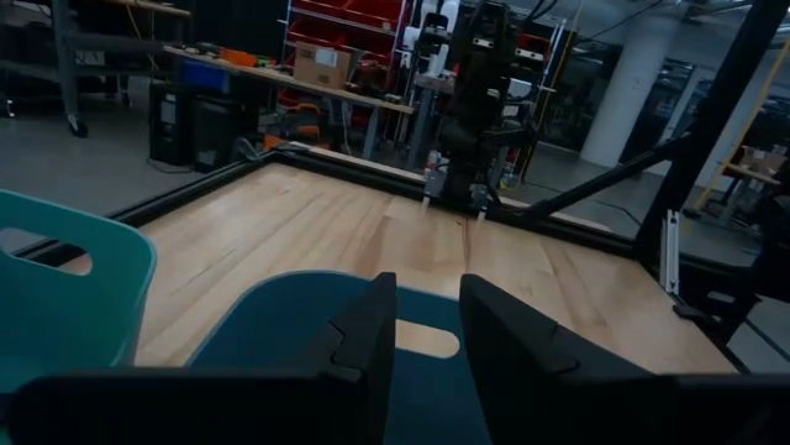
- fingers -> the teal bin at 69,314: lateral, vertical, depth?
- 0.219 meters to the left, 0.083 meters down and 0.120 meters forward to reach the teal bin at 69,314.
